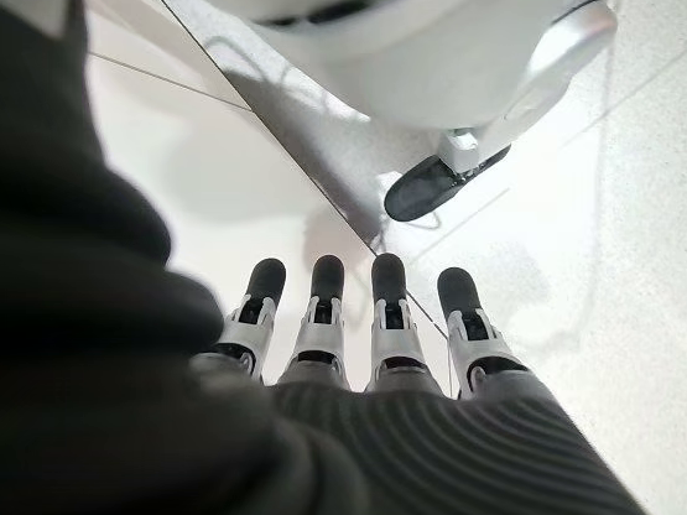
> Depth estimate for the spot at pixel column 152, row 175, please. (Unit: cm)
23.4
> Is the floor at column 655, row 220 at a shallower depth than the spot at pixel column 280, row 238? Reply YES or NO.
NO
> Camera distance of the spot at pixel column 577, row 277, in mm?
506
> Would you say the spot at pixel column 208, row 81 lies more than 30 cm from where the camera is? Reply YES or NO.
YES
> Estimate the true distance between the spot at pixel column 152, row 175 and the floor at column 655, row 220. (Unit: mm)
565
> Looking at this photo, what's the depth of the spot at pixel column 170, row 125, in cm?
29.3
